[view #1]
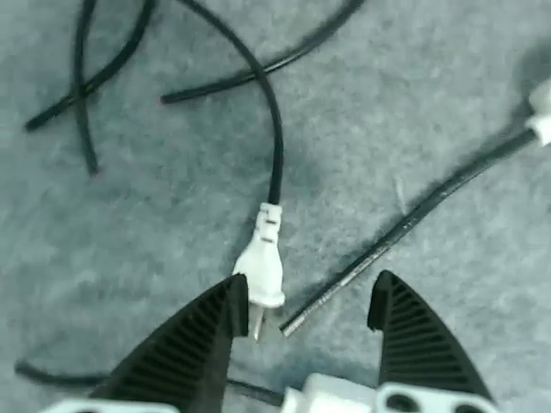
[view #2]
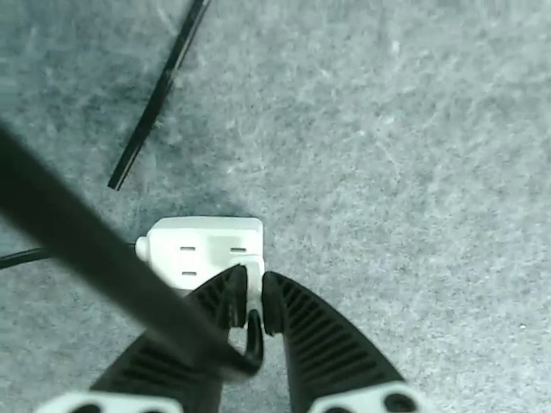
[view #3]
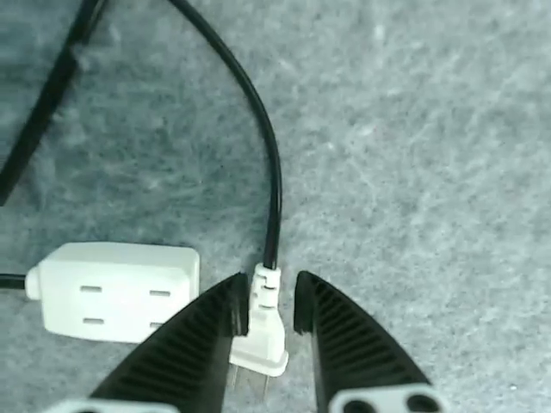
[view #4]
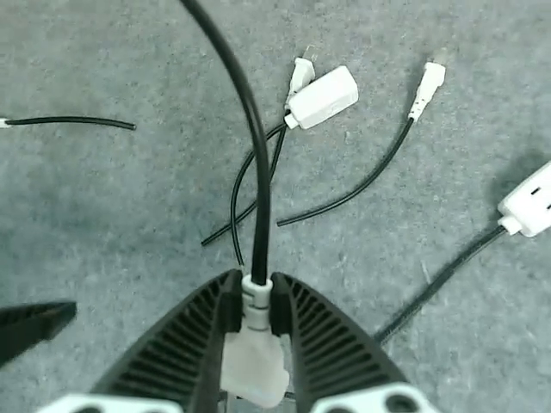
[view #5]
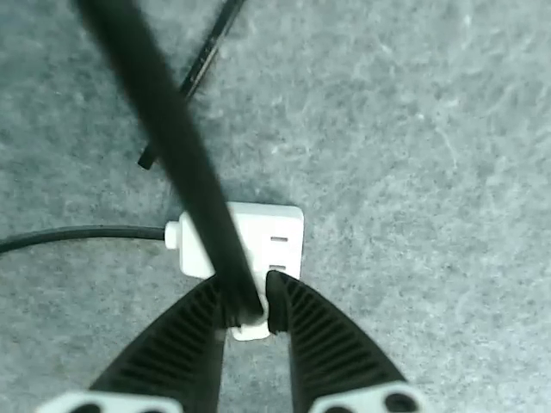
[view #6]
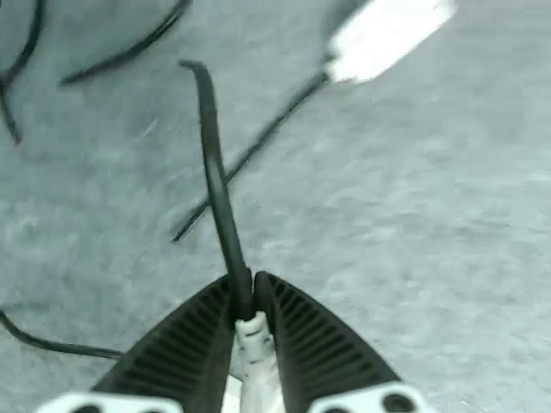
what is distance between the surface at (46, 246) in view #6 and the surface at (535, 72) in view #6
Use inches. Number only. 11.5
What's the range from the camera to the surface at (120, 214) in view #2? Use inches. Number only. 7.0
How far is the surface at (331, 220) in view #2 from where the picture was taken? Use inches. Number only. 7.0
